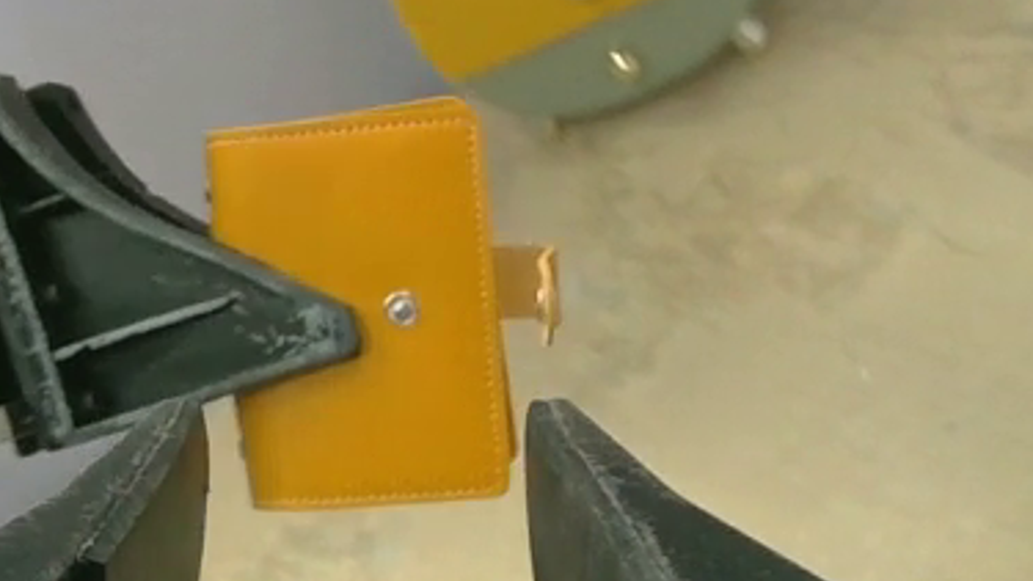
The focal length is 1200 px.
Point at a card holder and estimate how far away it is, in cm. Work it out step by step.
Location: (342, 191)
Endpoints: (366, 111), (418, 501)
Span in the image = sqrt((418 - 366)^2 + (501 - 111)^2) = 393 px
Physical span ≈ 10.3 cm
Depth = focal length * physical span / span in the image = 1200 * 10.3 / 393 = 31.5 cm
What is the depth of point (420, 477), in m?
0.316
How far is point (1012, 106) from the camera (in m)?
0.674
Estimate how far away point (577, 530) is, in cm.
10.8
